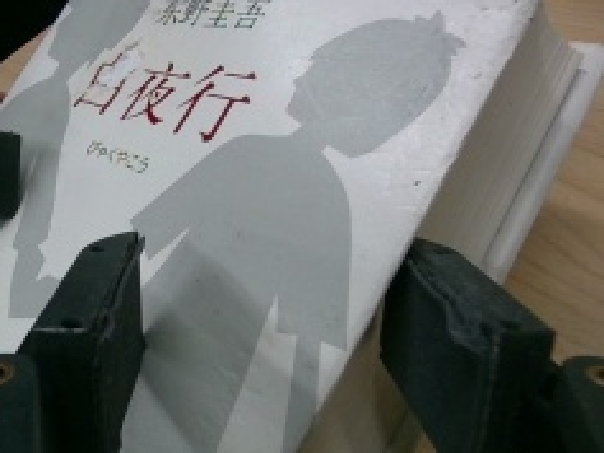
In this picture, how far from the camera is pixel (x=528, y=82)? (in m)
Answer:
approx. 0.110 m
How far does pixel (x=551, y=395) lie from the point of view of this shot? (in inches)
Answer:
approx. 2.7 in
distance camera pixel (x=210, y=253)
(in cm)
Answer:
approx. 9.3 cm
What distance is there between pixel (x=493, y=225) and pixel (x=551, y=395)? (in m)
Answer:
approx. 0.047 m
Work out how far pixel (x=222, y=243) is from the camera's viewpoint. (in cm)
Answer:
approx. 9.3 cm
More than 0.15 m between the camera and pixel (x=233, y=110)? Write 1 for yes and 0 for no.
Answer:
0
